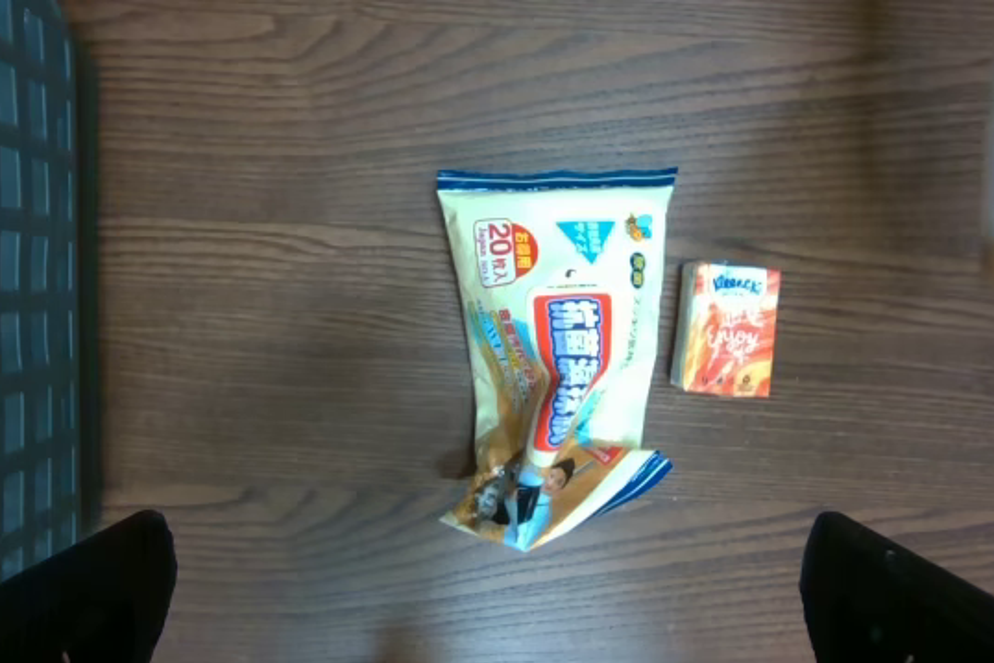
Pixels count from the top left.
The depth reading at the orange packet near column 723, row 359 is 34.0 cm.
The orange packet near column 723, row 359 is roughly 5.3 cm across.
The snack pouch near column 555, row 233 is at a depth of 32.8 cm.
